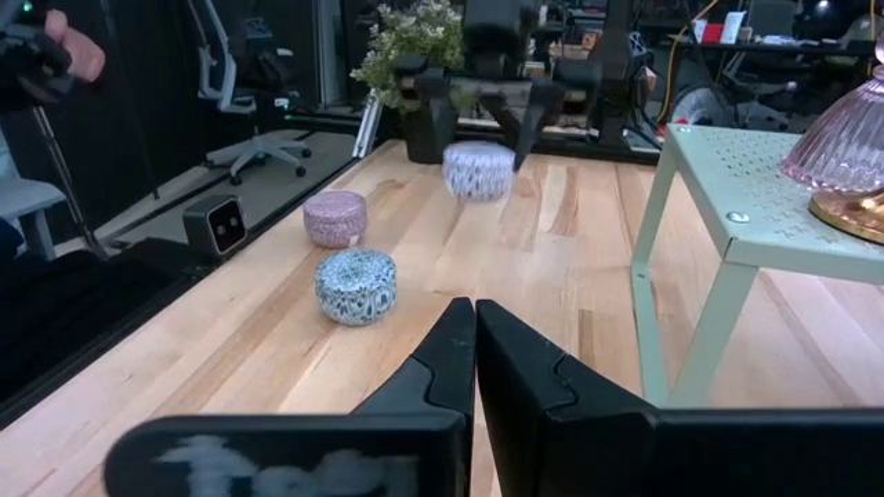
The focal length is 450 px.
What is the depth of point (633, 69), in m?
0.641
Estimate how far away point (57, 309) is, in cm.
63.6
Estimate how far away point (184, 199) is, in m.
2.700
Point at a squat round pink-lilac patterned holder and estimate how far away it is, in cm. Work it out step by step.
Location: (336, 213)
Opposite edges: (304, 219), (366, 219)
Size in the image = 366 − 304 = 62 px
True size ≈ 5.9 cm
Distance from the camera = focal length × true size / size in the image = 450 × 5.9 / 62 = 42.8 cm
